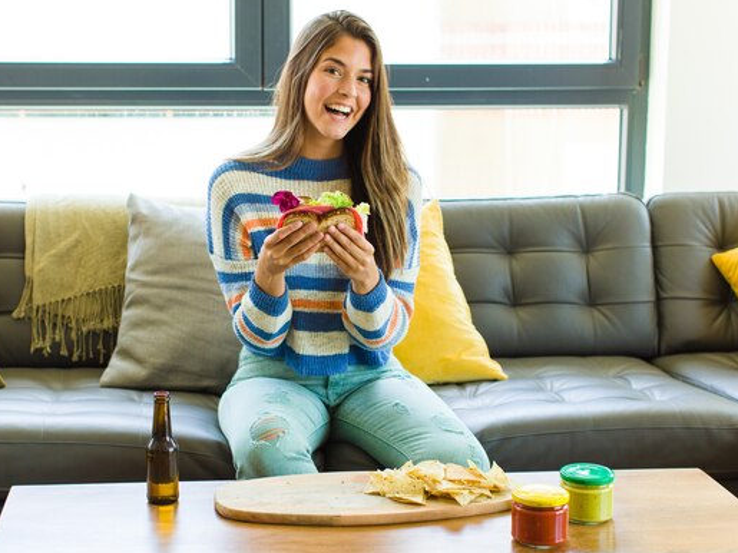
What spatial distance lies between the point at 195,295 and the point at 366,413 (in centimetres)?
70

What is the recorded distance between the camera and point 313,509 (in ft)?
5.58

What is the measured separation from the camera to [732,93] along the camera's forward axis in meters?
3.49

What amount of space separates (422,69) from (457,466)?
1809 mm

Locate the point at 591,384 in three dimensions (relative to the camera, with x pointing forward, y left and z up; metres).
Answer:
(2.72, -0.52, -0.26)

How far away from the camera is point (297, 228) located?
210 centimetres

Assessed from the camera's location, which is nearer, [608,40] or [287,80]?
[287,80]

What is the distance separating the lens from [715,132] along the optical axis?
3510 mm

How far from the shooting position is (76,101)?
3271 millimetres

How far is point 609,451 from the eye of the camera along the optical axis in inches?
96.1

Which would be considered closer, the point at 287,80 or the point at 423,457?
the point at 423,457

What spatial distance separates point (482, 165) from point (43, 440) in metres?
1.80

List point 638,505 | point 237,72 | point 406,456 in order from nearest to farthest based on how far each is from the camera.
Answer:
point 638,505 → point 406,456 → point 237,72

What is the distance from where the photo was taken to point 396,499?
5.74 ft

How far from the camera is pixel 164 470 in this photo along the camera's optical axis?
173 centimetres

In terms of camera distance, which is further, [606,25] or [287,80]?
[606,25]

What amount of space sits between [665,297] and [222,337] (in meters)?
1.22

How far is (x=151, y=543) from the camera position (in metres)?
1.59

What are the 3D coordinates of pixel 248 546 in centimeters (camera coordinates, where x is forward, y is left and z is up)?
(159, 17, -38)

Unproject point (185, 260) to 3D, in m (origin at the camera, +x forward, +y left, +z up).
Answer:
(2.78, 0.45, 0.04)

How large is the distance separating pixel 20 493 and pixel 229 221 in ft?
2.65

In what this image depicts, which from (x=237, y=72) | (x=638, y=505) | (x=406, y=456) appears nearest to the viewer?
(x=638, y=505)

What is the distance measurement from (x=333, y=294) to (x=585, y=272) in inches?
38.6
